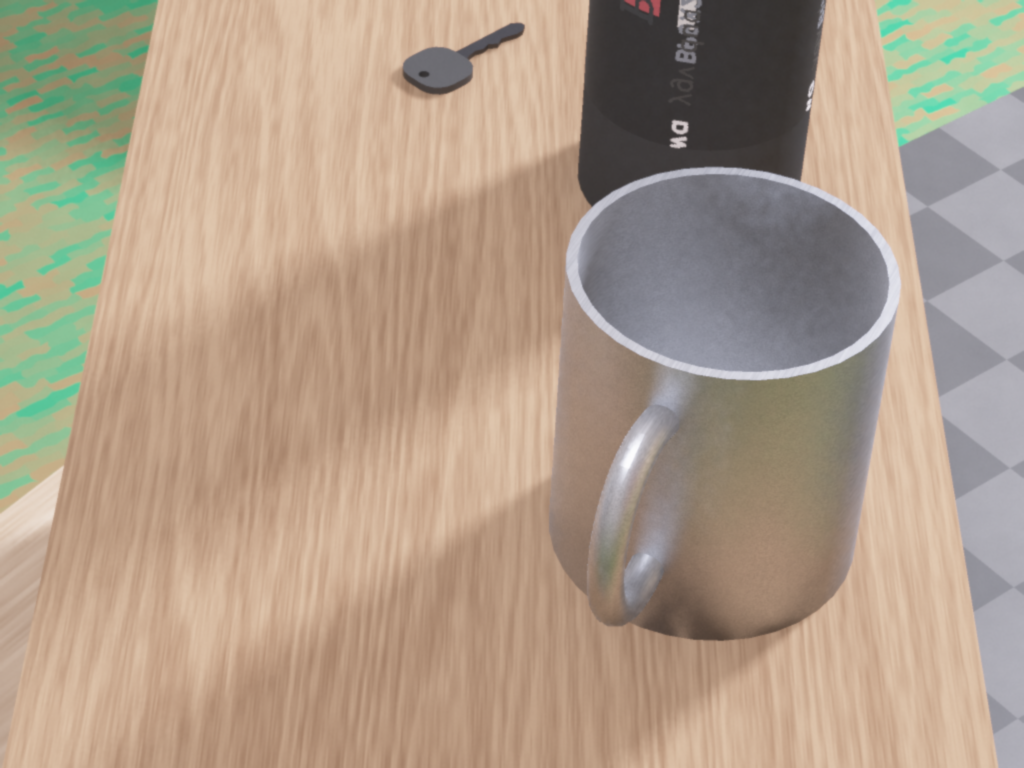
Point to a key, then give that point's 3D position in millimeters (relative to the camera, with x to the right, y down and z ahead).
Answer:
(453, 64), at (-21, -114, 936)

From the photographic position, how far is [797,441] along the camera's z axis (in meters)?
0.691

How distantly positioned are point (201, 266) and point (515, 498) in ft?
0.476

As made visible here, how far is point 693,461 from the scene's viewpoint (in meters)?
0.693

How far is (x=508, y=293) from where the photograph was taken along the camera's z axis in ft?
2.780

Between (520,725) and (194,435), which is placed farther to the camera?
(194,435)

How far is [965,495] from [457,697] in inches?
20.34

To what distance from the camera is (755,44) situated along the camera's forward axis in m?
0.817

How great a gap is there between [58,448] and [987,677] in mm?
1448

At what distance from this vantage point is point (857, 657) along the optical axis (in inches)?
28.93

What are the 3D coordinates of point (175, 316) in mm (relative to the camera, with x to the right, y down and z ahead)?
(-107, -21, 833)

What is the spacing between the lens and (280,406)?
0.803m

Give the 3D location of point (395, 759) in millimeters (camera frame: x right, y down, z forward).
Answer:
(-31, 100, 701)

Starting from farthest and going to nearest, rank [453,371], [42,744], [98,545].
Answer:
1. [453,371]
2. [98,545]
3. [42,744]

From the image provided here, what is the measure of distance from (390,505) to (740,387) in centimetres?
14.1

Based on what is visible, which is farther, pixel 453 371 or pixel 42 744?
pixel 453 371

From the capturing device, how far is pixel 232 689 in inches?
28.23

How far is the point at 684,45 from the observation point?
2.679 ft
